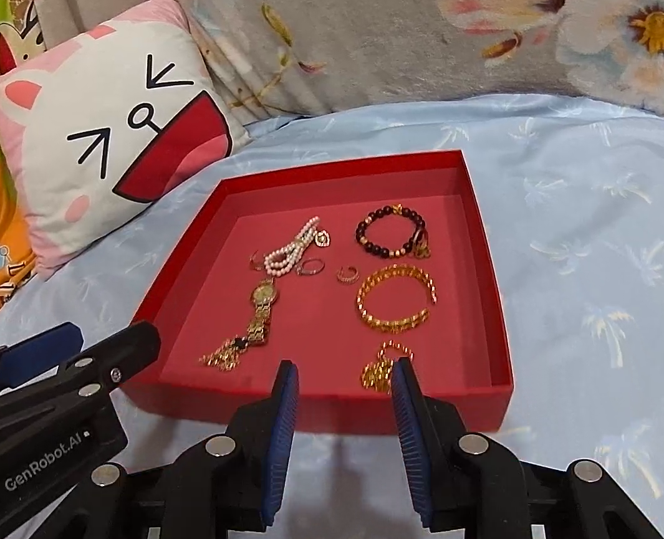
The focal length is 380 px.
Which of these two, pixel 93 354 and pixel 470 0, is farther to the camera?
pixel 470 0

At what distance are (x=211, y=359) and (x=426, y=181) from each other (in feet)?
0.80

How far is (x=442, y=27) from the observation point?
1.251 feet

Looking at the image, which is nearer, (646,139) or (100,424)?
(100,424)

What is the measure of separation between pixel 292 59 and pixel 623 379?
0.53 m

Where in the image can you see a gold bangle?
(395, 298)

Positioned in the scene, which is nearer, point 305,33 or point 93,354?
point 93,354

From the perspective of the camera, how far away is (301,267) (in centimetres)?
32.4

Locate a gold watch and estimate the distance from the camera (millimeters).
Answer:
(261, 310), 292 millimeters

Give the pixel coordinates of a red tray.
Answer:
[491, 295]

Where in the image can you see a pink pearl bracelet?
[288, 250]

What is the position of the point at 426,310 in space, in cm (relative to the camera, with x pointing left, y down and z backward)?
(-6.3, 2.7, -25.3)

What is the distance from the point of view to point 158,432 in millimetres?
231

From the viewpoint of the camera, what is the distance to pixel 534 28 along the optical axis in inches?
13.12

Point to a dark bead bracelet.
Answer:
(390, 232)

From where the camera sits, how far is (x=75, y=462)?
7.5cm

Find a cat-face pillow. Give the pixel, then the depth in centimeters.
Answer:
(117, 151), 42.9 centimeters

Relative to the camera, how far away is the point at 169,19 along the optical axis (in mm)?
479

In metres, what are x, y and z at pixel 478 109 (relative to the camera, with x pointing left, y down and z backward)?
(-0.174, -0.193, -0.412)

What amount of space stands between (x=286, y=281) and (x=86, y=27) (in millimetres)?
620

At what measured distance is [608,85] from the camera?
0.34 metres

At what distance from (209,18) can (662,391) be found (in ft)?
2.25

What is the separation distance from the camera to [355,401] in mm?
173
